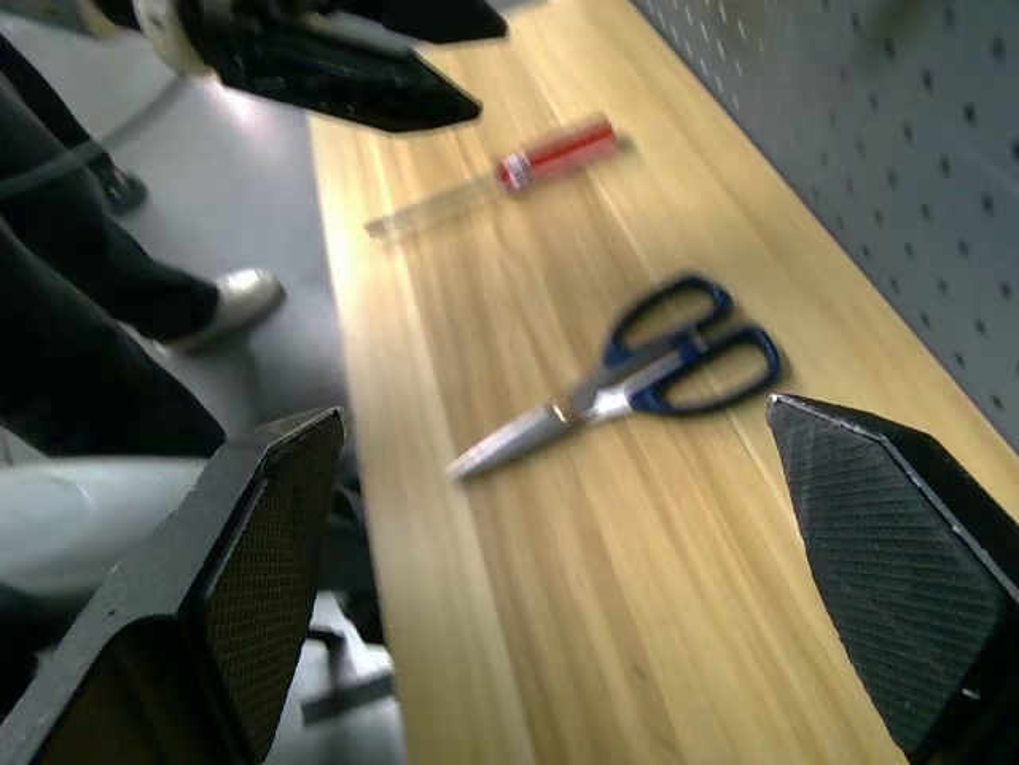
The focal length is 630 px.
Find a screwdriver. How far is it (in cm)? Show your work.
Pixel: (589, 142)
Edge pixels: (368, 231), (615, 131)
Size in pixels = √((615 − 368)² + (231 − 131)²) = 266 px
Actual size ≈ 18.4 cm
Depth = focal length × actual size ÷ size in pixels = 630 × 18.4 ÷ 266 = 43.6 cm
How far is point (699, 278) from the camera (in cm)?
34.5
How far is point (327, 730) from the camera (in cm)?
94.1
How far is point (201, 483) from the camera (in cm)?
7.3
